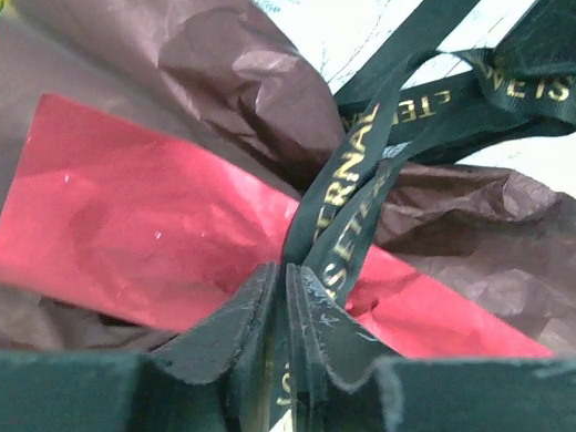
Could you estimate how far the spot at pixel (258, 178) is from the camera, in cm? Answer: 18.0
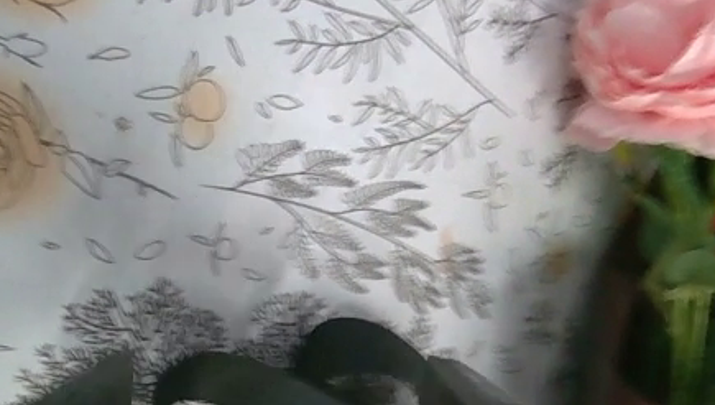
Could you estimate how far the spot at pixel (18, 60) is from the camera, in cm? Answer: 14.2
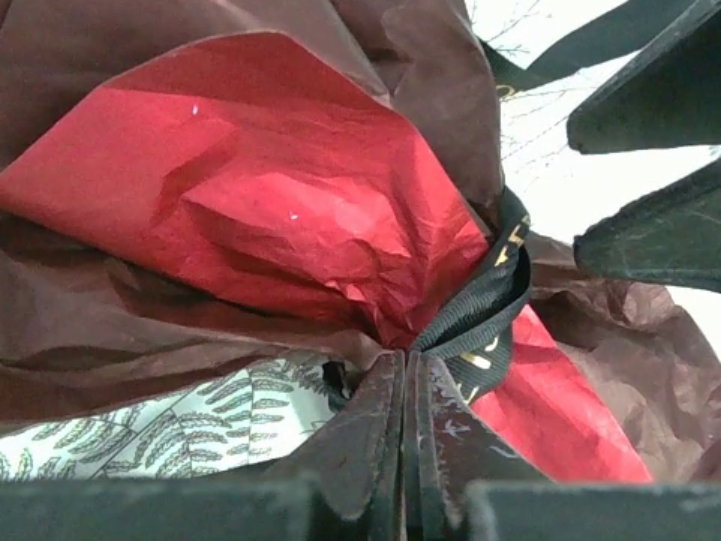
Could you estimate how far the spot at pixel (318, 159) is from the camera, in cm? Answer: 14.4
